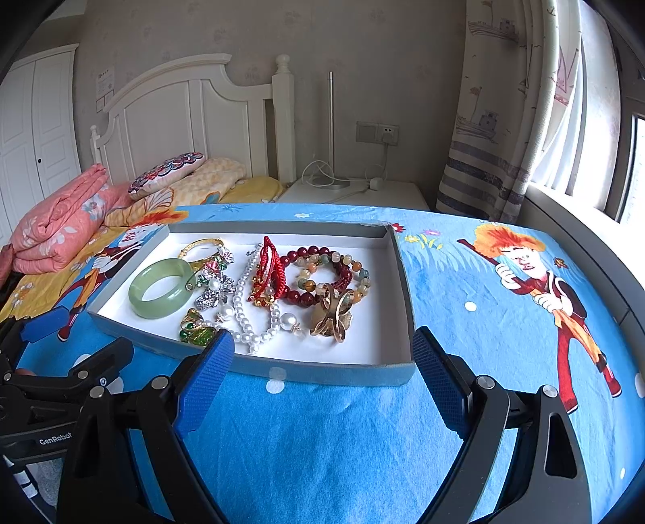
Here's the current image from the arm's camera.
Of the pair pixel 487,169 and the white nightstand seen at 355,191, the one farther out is the white nightstand seen at 355,191.
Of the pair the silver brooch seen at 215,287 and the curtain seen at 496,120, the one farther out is the curtain.
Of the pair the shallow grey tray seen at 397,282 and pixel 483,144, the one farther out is pixel 483,144.
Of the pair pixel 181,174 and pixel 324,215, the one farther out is pixel 181,174.
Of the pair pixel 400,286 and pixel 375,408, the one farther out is pixel 400,286.
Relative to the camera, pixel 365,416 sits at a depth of 13 cm.
